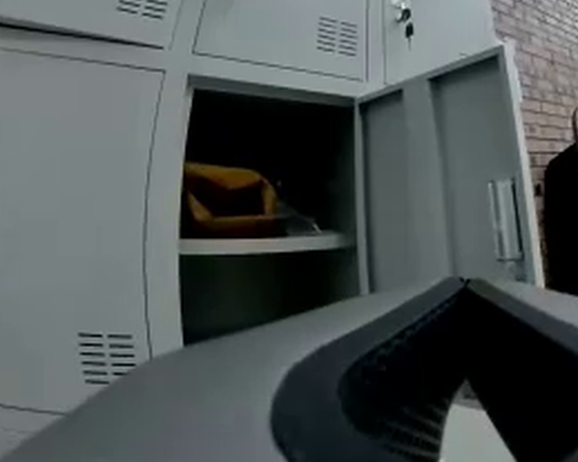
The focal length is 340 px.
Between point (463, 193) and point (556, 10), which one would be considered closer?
point (463, 193)

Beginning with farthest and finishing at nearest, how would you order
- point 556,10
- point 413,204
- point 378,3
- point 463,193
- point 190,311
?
1. point 556,10
2. point 190,311
3. point 378,3
4. point 413,204
5. point 463,193

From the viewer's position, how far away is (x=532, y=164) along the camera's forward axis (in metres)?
1.076

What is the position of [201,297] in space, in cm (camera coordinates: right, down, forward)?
(-17.8, 13.7, 77.1)

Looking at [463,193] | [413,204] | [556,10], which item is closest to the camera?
[463,193]

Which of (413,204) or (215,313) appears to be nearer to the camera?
(413,204)

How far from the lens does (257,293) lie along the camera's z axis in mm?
792

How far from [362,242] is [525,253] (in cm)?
24.6

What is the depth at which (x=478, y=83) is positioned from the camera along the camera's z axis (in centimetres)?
32.0

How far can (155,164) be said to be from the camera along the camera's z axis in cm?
44.9

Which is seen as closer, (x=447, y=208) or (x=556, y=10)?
(x=447, y=208)

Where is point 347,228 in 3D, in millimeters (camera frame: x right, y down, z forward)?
(87, -2, 542)

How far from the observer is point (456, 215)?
37.2 cm

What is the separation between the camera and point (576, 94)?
1.143 m

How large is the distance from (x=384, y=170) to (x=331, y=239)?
0.137 metres

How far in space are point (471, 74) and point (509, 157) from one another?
11.9 cm

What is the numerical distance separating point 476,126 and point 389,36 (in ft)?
0.927

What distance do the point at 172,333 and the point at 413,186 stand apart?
13.68 inches

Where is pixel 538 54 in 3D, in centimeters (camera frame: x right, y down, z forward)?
(109.4, -77.1, 108.8)

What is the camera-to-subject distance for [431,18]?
0.520m

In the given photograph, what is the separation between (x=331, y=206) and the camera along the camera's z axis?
583 mm

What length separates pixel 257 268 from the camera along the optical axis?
79.2 cm

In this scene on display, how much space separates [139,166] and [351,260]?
32.0 centimetres
